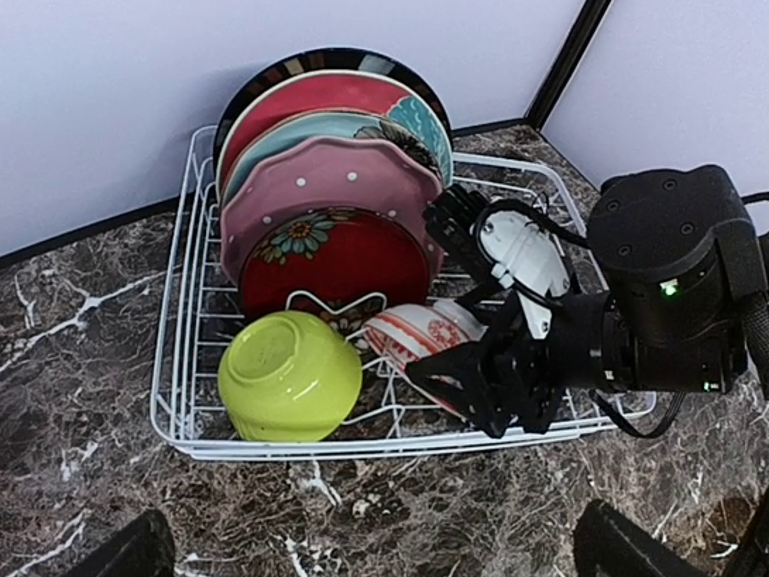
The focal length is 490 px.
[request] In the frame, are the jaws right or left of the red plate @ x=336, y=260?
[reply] right
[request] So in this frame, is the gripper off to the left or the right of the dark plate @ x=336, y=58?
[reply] right
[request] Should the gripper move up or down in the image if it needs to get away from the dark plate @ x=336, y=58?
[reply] down
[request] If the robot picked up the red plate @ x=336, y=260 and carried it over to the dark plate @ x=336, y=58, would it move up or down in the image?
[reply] up
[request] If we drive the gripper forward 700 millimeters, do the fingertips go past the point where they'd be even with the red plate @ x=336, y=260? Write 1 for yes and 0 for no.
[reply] 1
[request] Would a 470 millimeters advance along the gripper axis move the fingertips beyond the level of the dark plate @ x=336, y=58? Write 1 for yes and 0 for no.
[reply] 1
